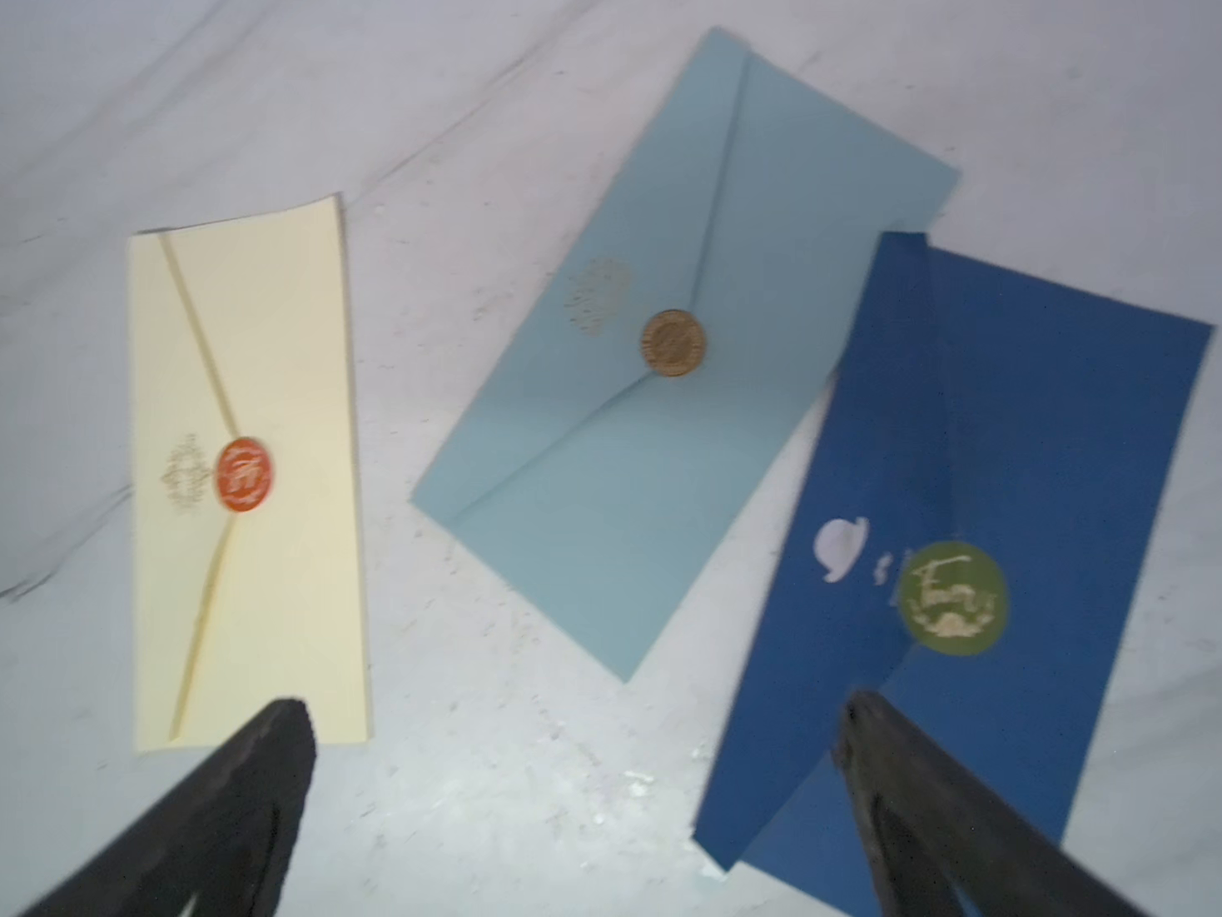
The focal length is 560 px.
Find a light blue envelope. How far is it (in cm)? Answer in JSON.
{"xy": [596, 470], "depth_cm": 22.7}
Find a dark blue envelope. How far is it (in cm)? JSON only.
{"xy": [1001, 426], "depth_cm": 20.1}
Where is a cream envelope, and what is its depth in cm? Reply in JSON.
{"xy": [246, 509], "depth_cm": 25.5}
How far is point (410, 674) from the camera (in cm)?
23.4
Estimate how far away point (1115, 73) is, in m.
0.207
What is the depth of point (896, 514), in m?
0.203
